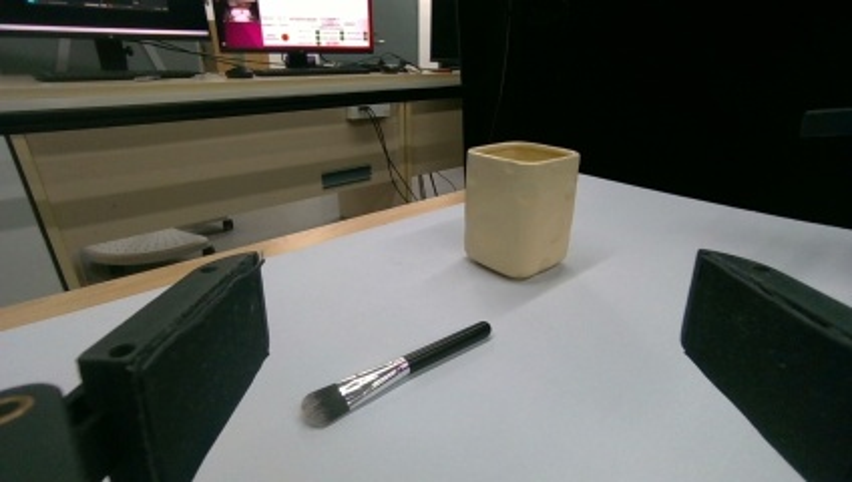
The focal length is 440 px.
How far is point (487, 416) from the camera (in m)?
0.248
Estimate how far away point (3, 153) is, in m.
1.023
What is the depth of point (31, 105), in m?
1.008
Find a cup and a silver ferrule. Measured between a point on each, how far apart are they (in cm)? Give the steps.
Cup: pixel (521, 175), depth ≈ 35.5 cm
Silver ferrule: pixel (358, 386), depth ≈ 26.1 cm
Gap across the image ≈ 18.3 cm
Depth gap = 35.5 - 26.1 = 9.4 cm
Total distance = sqrt(gap across the image^2 + depth gap^2) = sqrt(18.3^2 + 9.4^2) = 20.6 cm
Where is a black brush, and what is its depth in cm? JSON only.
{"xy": [330, 402], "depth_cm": 24.8}
